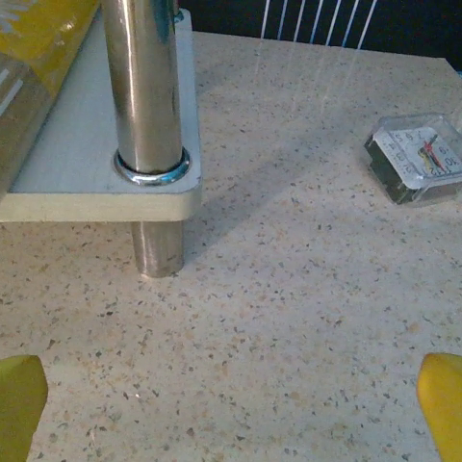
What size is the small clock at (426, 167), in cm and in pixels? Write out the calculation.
Physical size ≈ 6.9 cm
Edge pixels: (385, 118), (450, 195)
Size in the image = √((450 - 385)² + (195 - 118)²) = 101 px
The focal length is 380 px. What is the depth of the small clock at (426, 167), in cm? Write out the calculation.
Depth = focal length × physical size / size in the image = 380 × 6.9 / 101 = 26.0 cm
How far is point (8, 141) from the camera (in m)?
0.133
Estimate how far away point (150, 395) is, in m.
0.155
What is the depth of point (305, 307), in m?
0.191
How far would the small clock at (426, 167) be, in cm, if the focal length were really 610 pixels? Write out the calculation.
Depth = focal length × physical size / size in the image = 610 × 6.9 / 101 = 41.7 cm
